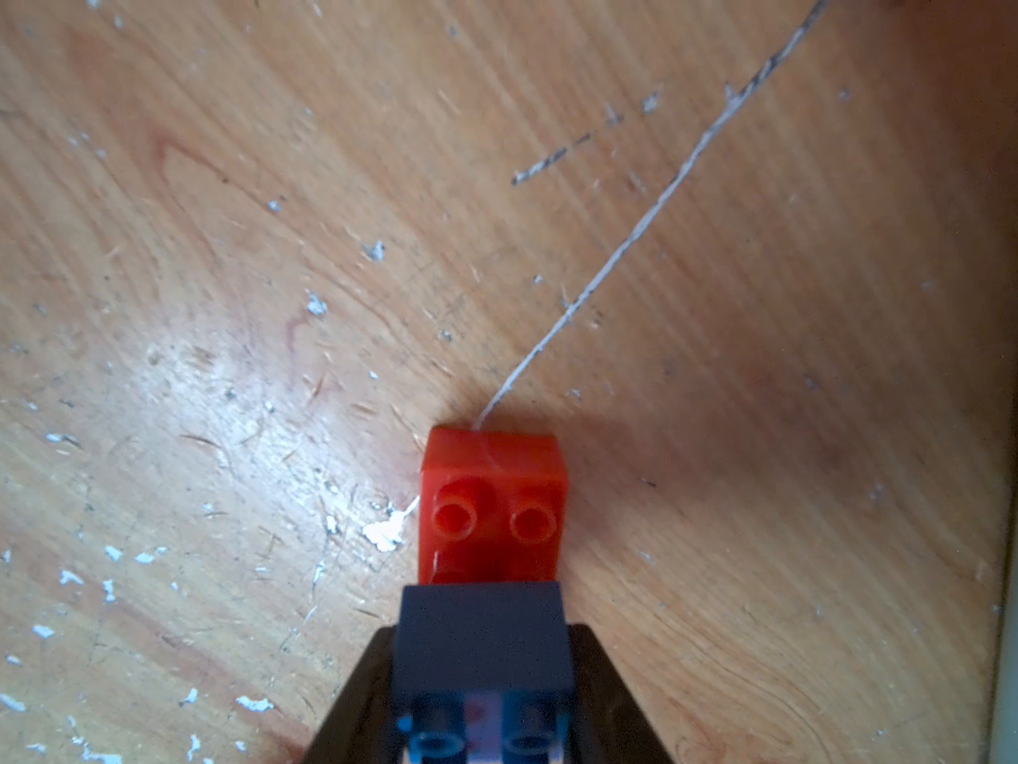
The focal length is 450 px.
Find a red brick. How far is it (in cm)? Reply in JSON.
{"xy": [494, 510], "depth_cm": 9.3}
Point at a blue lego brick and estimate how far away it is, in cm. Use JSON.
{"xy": [483, 649], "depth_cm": 7.4}
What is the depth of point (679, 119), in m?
0.089
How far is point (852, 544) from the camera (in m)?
0.122
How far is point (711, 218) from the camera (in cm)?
9.5
